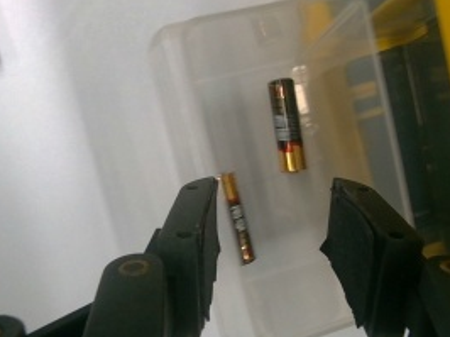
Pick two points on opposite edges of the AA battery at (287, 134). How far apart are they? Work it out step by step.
True size ≈ 5.3 cm
Edge pixels: (280, 80), (293, 171)
Size in the image = √((293 − 280)² + (171 − 80)²) = 92 px
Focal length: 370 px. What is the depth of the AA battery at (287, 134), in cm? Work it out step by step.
Distance from the camera = focal length × true size ÷ size in the image = 370 × 5.3 ÷ 92 = 21.3 cm
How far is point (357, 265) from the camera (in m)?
0.087
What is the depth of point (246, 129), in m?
0.231
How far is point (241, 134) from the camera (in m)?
0.230
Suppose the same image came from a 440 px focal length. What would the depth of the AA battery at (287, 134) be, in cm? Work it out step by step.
Distance from the camera = focal length × true size ÷ size in the image = 440 × 5.3 ÷ 92 = 25.3 cm
